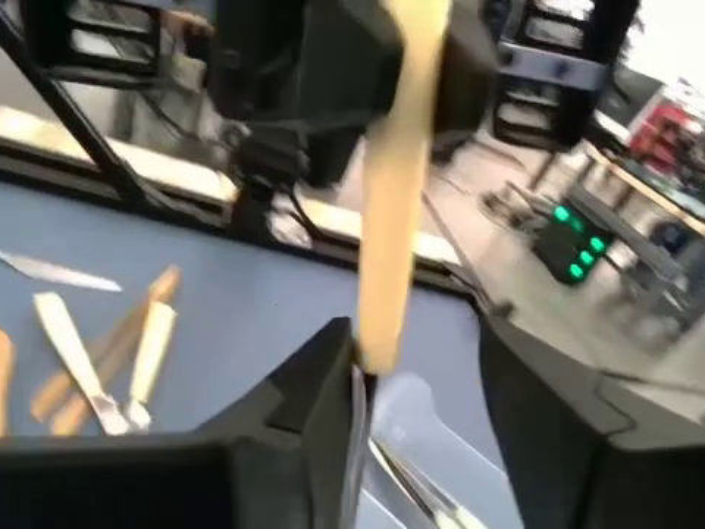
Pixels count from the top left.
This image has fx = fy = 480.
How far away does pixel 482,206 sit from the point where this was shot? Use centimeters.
407.3 centimeters.
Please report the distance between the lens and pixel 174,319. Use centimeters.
48.5 centimeters.
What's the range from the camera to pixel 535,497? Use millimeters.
76 millimeters.
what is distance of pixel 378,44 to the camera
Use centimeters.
8.1 centimeters.
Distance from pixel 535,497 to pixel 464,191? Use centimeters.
432.2 centimeters.
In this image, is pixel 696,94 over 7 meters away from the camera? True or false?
False.
